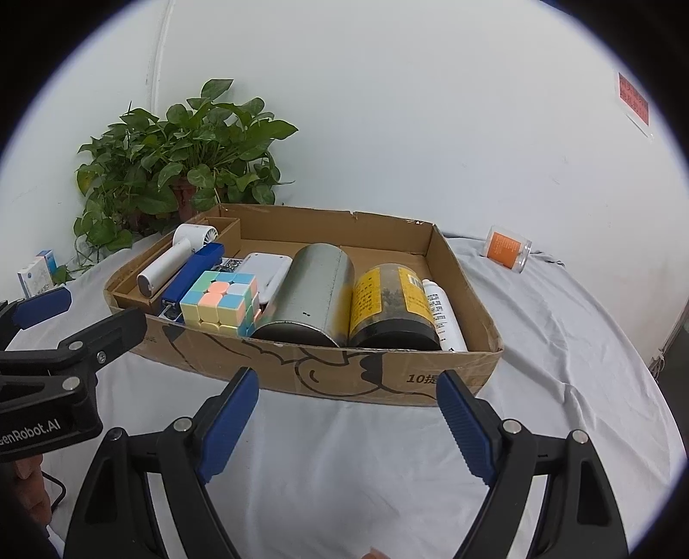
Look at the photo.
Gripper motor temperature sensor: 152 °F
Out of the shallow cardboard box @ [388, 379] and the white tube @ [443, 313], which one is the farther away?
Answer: The white tube.
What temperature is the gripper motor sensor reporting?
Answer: The gripper motor sensor reports 152 °F.
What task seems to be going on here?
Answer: Picking or sorting items with grippers
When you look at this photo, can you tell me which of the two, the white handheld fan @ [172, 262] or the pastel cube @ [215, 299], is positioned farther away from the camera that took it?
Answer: The white handheld fan.
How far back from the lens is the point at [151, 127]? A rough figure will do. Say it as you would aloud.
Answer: Thirty-seven centimetres.
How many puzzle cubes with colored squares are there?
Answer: There is one puzzle cube.
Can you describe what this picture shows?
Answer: An open cardboard box holding assorted items, including a puzzle cube and a metal canister, sits on a table covered with a pale cloth, with a leafy plant behind it and black and blue grippers in front.
